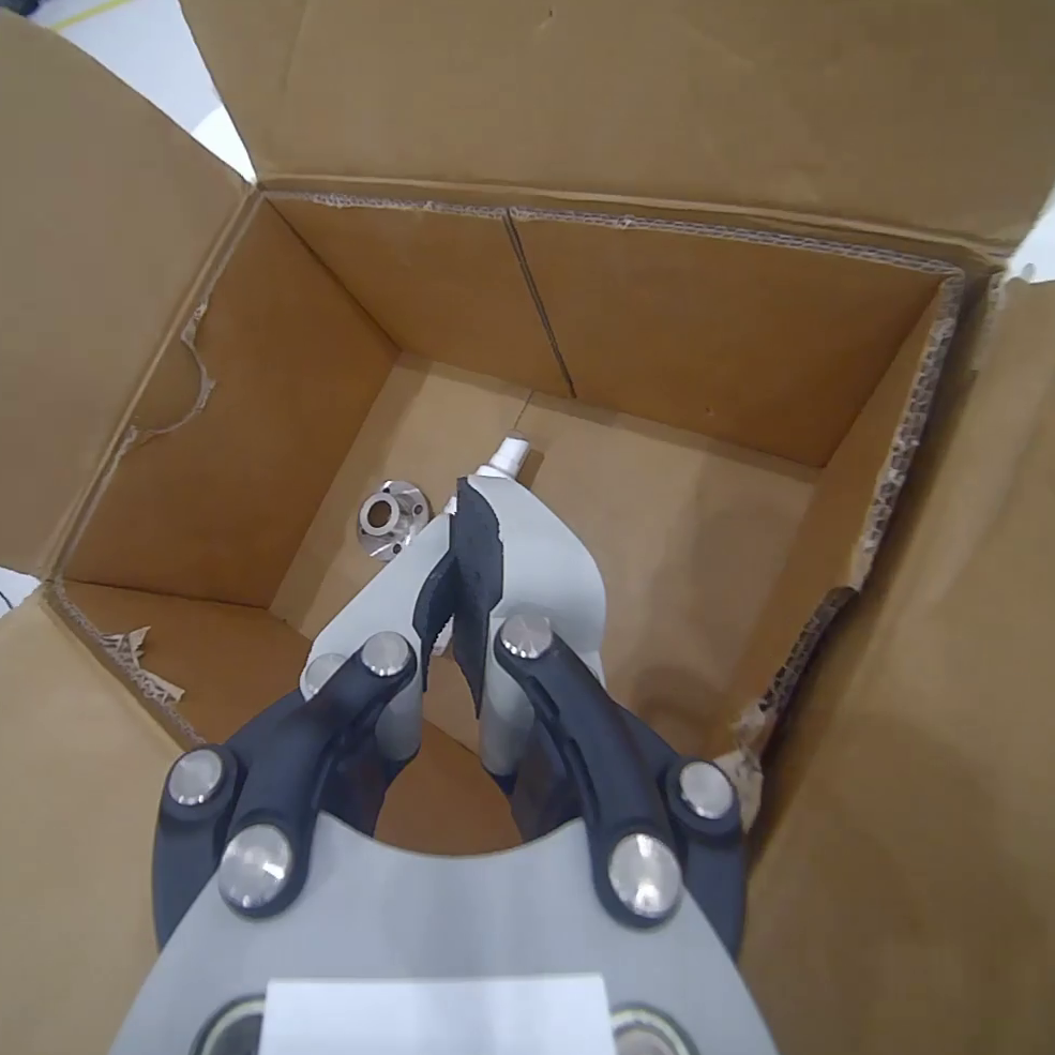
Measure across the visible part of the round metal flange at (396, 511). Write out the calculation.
True size: about 5.4 cm
Endpoints: (362, 547), (418, 489)
Size in the image = sqrt((418 - 362)^2 + (547 - 489)^2) = 81 px
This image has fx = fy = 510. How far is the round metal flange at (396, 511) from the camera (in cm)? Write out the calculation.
Depth = focal length * true size / size in the image = 510 * 5.4 / 81 = 34.0 cm
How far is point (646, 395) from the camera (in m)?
0.273
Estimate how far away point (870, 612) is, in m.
0.117
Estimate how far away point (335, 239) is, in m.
0.261
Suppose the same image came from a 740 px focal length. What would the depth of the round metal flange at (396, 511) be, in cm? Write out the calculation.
Depth = focal length * true size / size in the image = 740 * 5.4 / 81 = 49.3 cm
